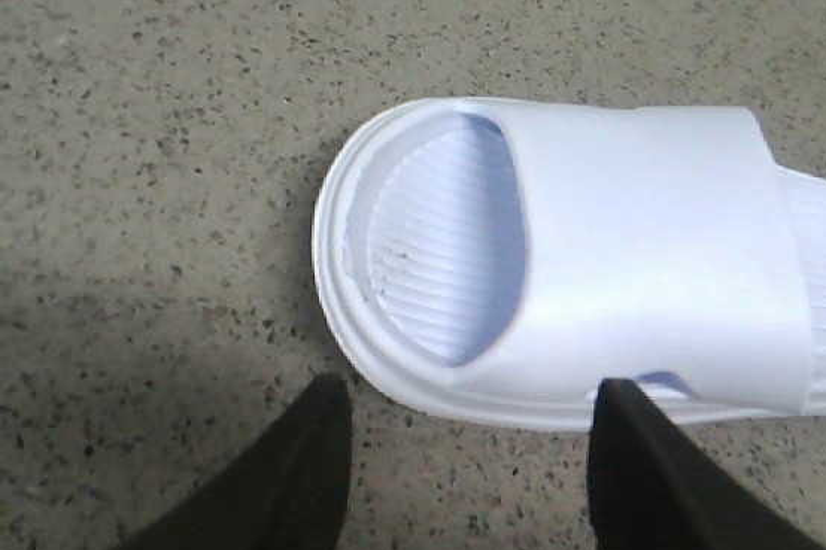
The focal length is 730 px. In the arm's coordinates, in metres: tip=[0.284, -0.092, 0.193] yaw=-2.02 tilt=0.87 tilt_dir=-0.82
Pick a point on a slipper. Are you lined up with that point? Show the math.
Slipper: at (515, 252)
Spot straight below the gripper: (335, 473)
Offset right in the picture: about 0.032 m
Offset up in the picture: about 0.053 m
Picture right, in the arm's axes = (cos(yaw), sin(yaw)) = (cos(-2.02), sin(-2.02)) = (-0.434, -0.901)
Picture up, in the arm's axes = (-sin(yaw), cos(yaw)) = (0.901, -0.434)
Move = offset right * picture right + offset up * picture up = 0.032 * (-0.434, -0.901) + 0.053 * (0.901, -0.434) = (0.034, -0.052) m
New position = tip + move = (0.284, -0.092) + (0.034, -0.052) = (0.318, -0.144) m
Length of the move = sqrt(0.034^2 + (-0.052)^2) = 0.062 m
Lined up (within 0.02 m)? 0.062 >= 0.02, so no
